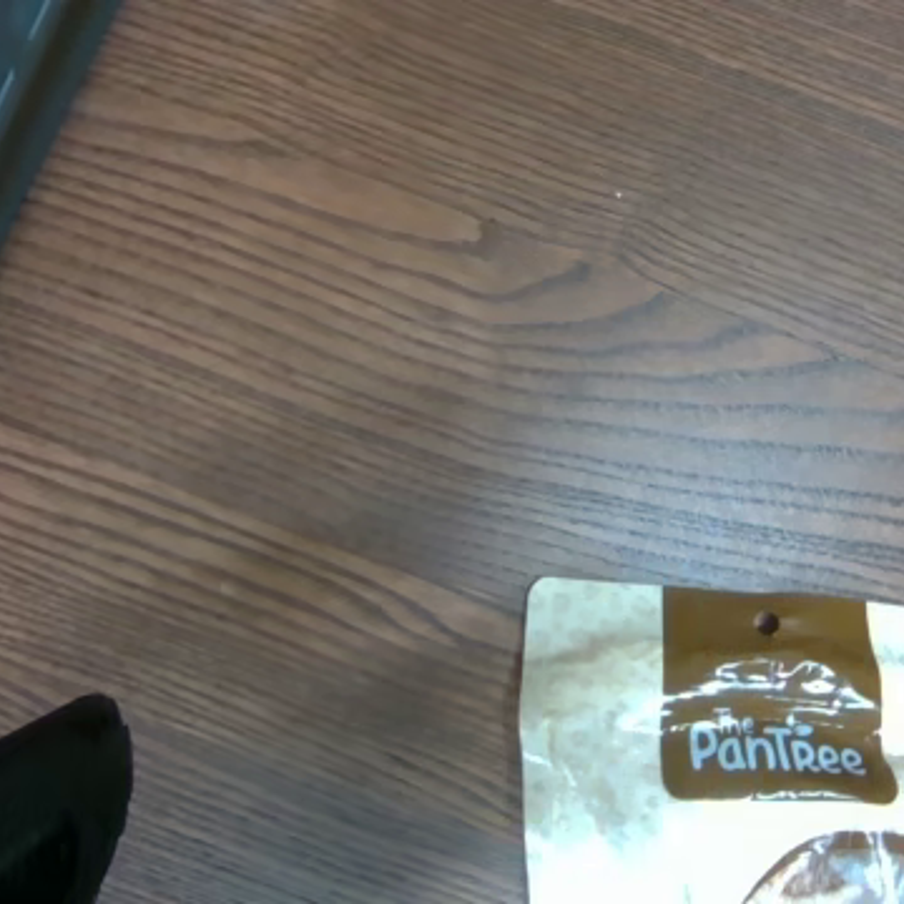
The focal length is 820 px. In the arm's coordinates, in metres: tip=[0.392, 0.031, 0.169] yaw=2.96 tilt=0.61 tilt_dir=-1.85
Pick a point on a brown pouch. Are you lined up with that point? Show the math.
Brown pouch: at (757, 729)
Going straight down, the gripper lands at: (501, 633)
Offset right in the image ≈ 0.077 m
Offset up in the image ≈ -0.027 m
Image right, in the arm's axes = (cos(yaw), sin(yaw)) = (cos(2.96), sin(2.96)) = (-0.984, 0.181)
Image up, in the arm's axes = (-sin(yaw), cos(yaw)) = (-0.181, -0.984)
Move = offset right * image right + offset up * image up = 0.077 * (-0.984, 0.181) + (-0.027) * (-0.181, -0.984) = (-0.071, 0.041) m
New position = tip + move = (0.392, 0.031) + (-0.071, 0.041) = (0.321, 0.072) m
Length of the move = sqrt((-0.071)^2 + 0.041^2) = 0.082 m
Lined up (within 0.02 m)? 0.082 >= 0.02, so no
